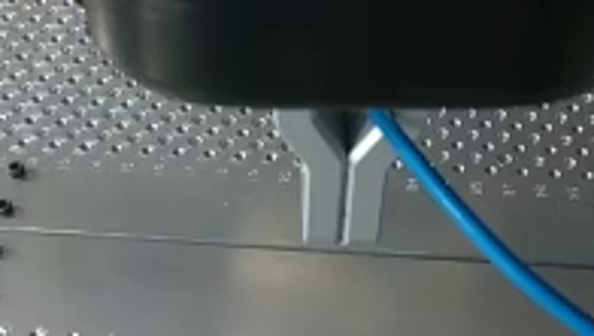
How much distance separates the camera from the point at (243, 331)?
Around 0.504 metres
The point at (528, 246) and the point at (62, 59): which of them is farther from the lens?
The point at (62, 59)
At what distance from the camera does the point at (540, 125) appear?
Around 0.616 metres
